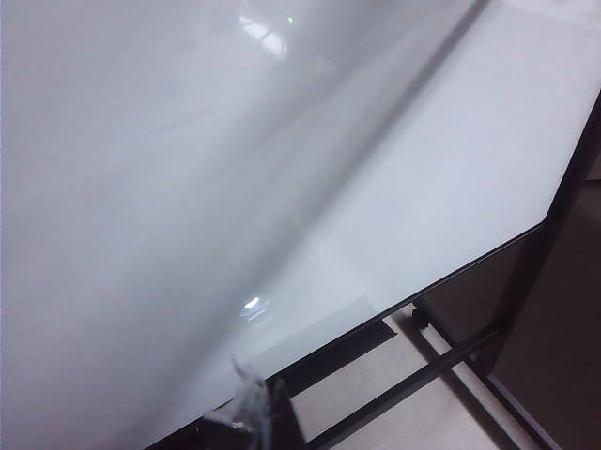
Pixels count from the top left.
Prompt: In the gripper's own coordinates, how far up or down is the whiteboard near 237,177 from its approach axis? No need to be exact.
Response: You'd move 2 inches down.

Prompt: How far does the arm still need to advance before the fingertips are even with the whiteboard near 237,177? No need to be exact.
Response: About 9 inches, forward only.

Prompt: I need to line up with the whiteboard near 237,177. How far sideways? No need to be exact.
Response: 2 inches to the left or so.

